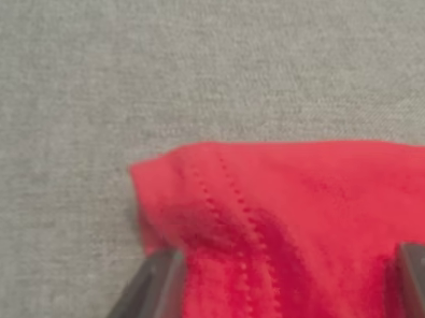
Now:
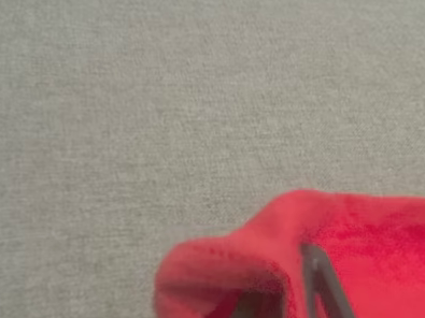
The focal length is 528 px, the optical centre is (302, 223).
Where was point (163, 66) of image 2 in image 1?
[297, 87]
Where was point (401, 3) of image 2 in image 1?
out of view
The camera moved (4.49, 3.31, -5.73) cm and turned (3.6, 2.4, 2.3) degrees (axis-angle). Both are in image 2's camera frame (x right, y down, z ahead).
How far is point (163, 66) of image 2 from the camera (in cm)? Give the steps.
In image 1: (297, 87)
Lens distortion: small
Corrected for the turn = (297, 87) rotated by (-3.6, -2.4, -2.3) degrees = (270, 122)
Disparity in x = 270 - 163 = 107 px
Pixels from centre = 270 - 302 = -32 px
Depth = (focal length * move right - pixels from centre * move ahead) / disparity = (528 * 4.49 - (-32) * (-5.73)) / 107 = (2370.72 - 183.36) / 107 = 2187.36 / 107 = 20.4 cm
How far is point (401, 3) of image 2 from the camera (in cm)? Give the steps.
In image 1: out of view, so can't triangulate
Estimated depth: about 29.0 cm
